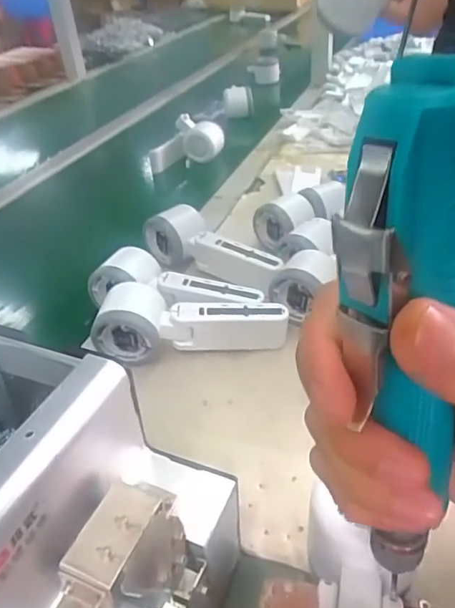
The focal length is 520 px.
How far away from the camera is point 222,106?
1.055 meters

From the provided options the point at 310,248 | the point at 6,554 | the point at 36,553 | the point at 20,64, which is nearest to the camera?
the point at 6,554

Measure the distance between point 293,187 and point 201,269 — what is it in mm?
243

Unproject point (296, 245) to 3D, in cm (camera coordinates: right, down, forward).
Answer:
(6.9, -5.8, 51.7)

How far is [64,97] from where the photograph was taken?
4.426 ft

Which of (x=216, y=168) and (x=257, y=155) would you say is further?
(x=216, y=168)

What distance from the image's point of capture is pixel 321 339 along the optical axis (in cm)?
17.1

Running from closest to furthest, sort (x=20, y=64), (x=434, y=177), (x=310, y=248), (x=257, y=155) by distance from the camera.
(x=434, y=177), (x=310, y=248), (x=257, y=155), (x=20, y=64)

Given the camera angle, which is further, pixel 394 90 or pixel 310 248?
pixel 310 248

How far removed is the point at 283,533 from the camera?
1.100 feet

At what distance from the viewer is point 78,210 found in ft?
4.582

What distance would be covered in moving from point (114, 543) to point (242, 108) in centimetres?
91.6

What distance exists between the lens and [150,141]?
1.313m

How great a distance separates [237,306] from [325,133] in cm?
50.7

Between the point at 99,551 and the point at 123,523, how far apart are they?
0.015 meters

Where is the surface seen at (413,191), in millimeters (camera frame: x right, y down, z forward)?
(47, -28, 129)

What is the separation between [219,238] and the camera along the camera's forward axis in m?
0.545

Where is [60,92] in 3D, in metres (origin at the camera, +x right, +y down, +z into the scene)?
(-0.436, -0.553, 1.332)

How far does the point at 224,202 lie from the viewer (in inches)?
28.42

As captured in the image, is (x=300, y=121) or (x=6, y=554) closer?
(x=6, y=554)

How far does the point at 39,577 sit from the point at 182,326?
237mm

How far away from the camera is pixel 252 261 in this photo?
51.8 centimetres
